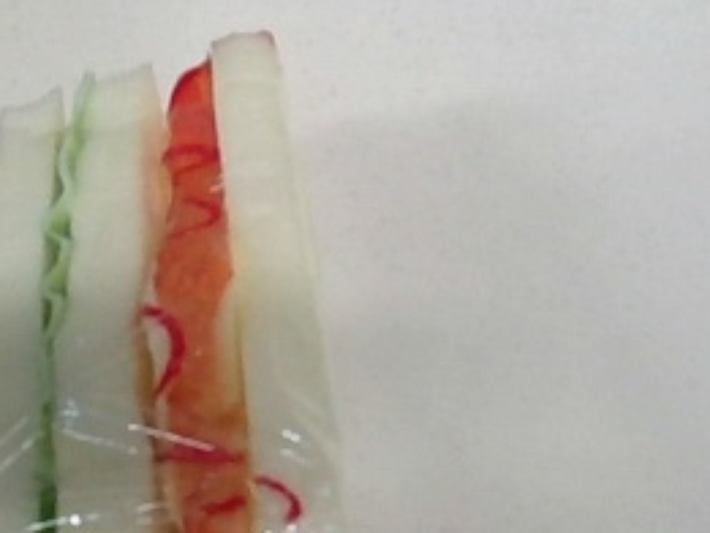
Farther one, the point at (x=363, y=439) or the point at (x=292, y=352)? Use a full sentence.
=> Of the two, the point at (x=363, y=439) and the point at (x=292, y=352), the farther is the point at (x=363, y=439).
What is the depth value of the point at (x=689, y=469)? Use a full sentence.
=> The point at (x=689, y=469) has a depth from the camera of 0.261 meters.
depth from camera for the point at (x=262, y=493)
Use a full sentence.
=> Along the camera's viewing axis, the point at (x=262, y=493) is 0.140 meters out.
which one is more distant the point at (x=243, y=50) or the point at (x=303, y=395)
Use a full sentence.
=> Of the point at (x=243, y=50) and the point at (x=303, y=395), the camera is farther from the point at (x=243, y=50).
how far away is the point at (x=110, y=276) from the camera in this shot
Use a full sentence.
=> The distance from the camera to the point at (x=110, y=276) is 0.163 meters.
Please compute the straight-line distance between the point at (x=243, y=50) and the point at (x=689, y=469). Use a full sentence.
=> The distance of the point at (x=243, y=50) from the point at (x=689, y=469) is about 0.151 meters.
